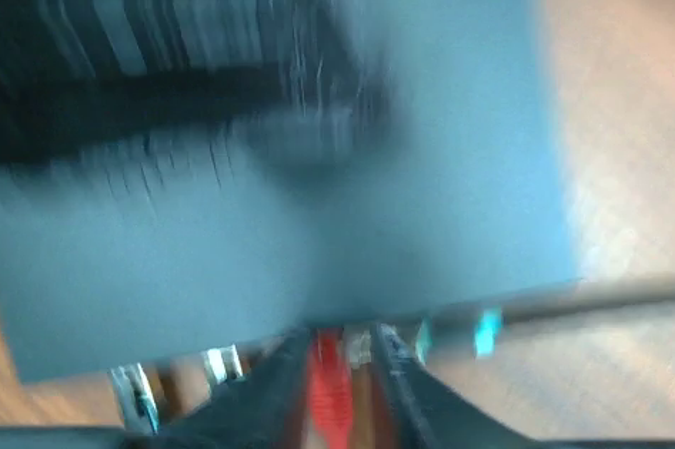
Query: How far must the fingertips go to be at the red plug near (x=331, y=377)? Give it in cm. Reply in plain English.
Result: The distance from the fingertips to the red plug near (x=331, y=377) is 1.7 cm.
